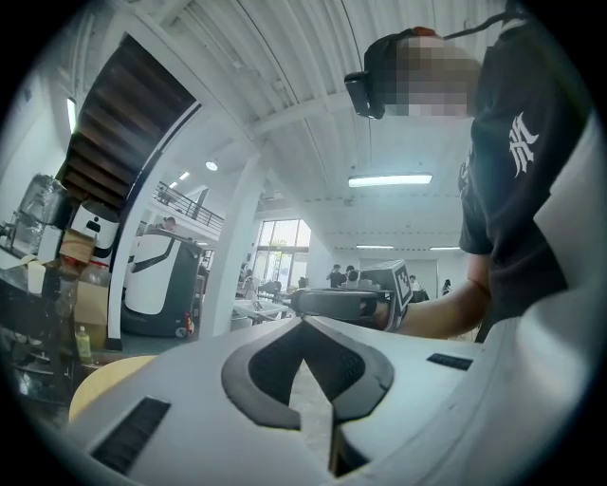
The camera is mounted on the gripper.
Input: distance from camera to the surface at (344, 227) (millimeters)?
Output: 4173 mm or so.
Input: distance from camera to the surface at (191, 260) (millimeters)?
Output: 1295 mm or so.
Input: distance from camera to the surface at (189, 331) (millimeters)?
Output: 1135 mm or so.
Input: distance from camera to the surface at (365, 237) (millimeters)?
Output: 4682 mm or so.
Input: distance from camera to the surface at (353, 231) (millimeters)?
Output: 4328 mm or so.
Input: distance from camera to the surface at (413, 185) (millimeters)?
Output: 2065 mm or so.
